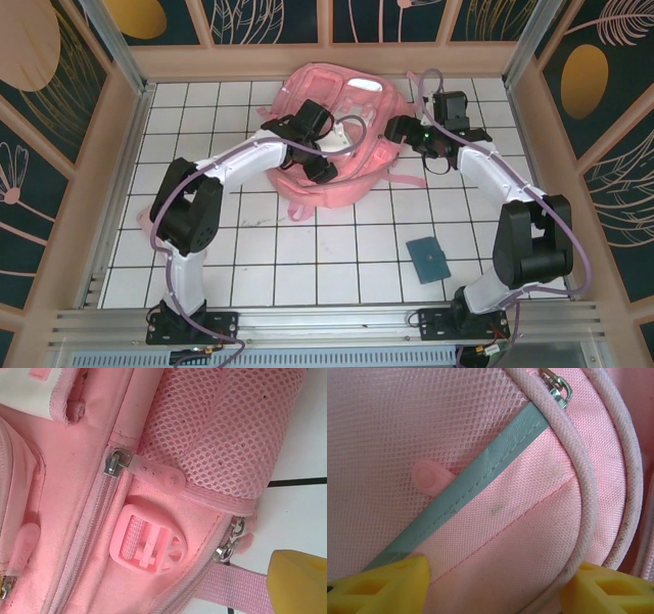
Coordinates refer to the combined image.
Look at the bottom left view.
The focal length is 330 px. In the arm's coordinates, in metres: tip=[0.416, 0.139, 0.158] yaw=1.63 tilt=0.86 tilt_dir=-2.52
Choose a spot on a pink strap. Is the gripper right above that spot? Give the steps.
Pink strap: pixel (234, 586)
Where the gripper would land: (228, 548)
Offset right in the image ≈ -0.013 m
Offset up in the image ≈ -0.027 m
Image right, in the arm's axes = (cos(yaw), sin(yaw)) = (cos(1.63), sin(1.63)) = (-0.059, 0.998)
Image up, in the arm's axes = (-sin(yaw), cos(yaw)) = (-0.998, -0.059)
Move = offset right · image right + offset up · image up = -0.013 · (-0.059, 0.998) + (-0.027) · (-0.998, -0.059) = (0.028, -0.011) m
Goal = tip + move = (0.416, 0.139) + (0.028, -0.011) = (0.444, 0.128) m
Length of the move = √(0.028² + (-0.011)²) = 0.030 m
Lined up (within 0.02 m)? 0.030 ≥ 0.02, so no
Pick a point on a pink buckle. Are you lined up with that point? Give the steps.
Pink buckle: pixel (148, 540)
Where the gripper would land: (228, 548)
Offset right in the image ≈ -0.038 m
Offset up in the image ≈ 0.004 m
Image right, in the arm's axes = (cos(yaw), sin(yaw)) = (cos(1.63), sin(1.63)) = (-0.059, 0.998)
Image up, in the arm's axes = (-sin(yaw), cos(yaw)) = (-0.998, -0.059)
Move = offset right · image right + offset up · image up = -0.038 · (-0.059, 0.998) + 0.004 · (-0.998, -0.059) = (-0.002, -0.038) m
Goal = tip + move = (0.416, 0.139) + (-0.002, -0.038) = (0.414, 0.101) m
Length of the move = √((-0.002)² + (-0.038)²) = 0.038 m
Lined up (within 0.02 m)? 0.038 ≥ 0.02, so no
